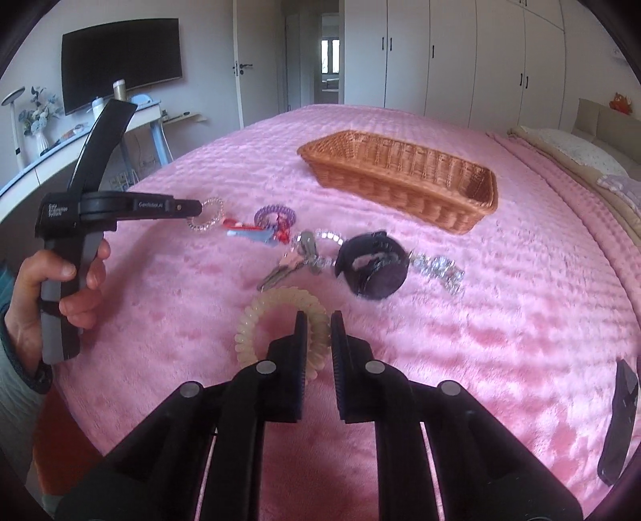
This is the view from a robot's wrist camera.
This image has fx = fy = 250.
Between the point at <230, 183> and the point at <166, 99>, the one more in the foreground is the point at <230, 183>.
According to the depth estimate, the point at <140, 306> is 19 cm from the camera.
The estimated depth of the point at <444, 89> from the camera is 149 cm.
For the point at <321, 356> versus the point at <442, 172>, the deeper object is the point at <442, 172>.
